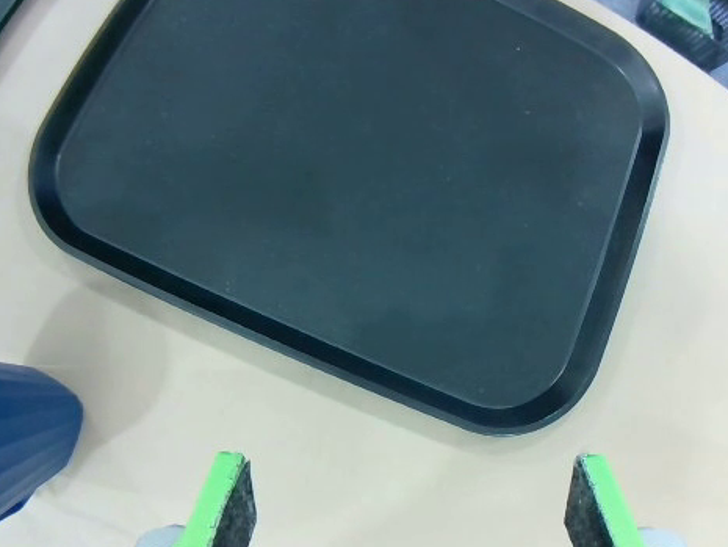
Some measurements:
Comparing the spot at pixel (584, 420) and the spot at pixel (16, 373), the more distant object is the spot at pixel (584, 420).
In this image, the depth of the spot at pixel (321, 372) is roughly 0.30 metres.
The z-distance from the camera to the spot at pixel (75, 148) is 0.30 metres.
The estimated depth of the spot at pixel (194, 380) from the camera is 0.29 metres.
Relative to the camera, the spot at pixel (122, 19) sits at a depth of 0.31 metres.
